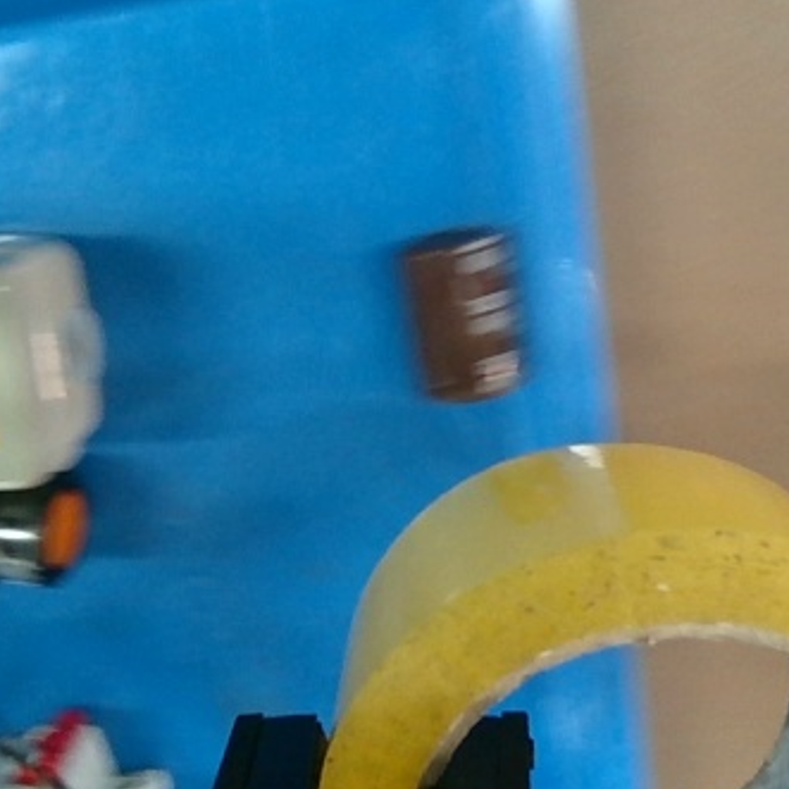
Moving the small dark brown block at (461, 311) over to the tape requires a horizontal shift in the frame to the right.
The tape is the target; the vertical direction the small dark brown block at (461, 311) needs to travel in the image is down.
